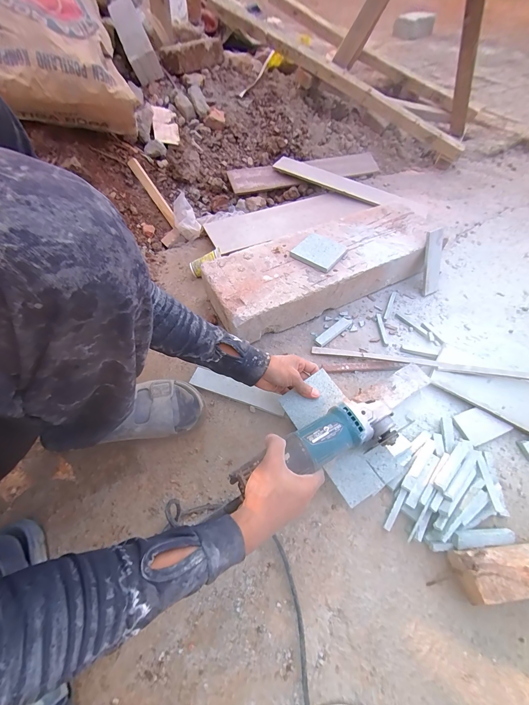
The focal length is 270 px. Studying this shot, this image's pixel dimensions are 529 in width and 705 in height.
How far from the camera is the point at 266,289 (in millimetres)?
573

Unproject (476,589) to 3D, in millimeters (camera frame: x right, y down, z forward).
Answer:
(274, 306, 348)

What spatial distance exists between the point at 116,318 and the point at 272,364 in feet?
0.943

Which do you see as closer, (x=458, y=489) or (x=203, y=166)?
(x=458, y=489)

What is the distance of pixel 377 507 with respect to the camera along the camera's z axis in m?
0.438

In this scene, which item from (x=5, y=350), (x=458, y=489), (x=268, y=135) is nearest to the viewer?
(x=5, y=350)

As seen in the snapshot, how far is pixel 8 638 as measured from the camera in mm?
182

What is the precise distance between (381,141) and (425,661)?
1588 millimetres

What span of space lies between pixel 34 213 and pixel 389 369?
1.945ft

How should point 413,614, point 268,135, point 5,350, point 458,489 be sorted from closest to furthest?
1. point 5,350
2. point 413,614
3. point 458,489
4. point 268,135

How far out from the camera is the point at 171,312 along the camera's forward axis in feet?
1.260

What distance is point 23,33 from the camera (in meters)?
0.571

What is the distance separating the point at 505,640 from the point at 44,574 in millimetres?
555

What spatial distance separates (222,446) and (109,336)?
1.154 ft

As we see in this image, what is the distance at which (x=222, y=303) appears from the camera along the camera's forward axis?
558 mm

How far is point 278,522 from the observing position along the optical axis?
292mm

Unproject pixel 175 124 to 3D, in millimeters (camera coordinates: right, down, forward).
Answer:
(-293, -753, 889)

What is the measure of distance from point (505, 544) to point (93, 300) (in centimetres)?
60.1

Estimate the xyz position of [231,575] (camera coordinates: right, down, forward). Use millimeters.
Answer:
(-48, 320, 387)

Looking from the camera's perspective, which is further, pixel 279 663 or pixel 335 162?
pixel 335 162

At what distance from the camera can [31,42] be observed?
579mm

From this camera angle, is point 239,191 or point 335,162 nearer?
point 239,191

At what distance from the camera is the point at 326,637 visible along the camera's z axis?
1.155 ft
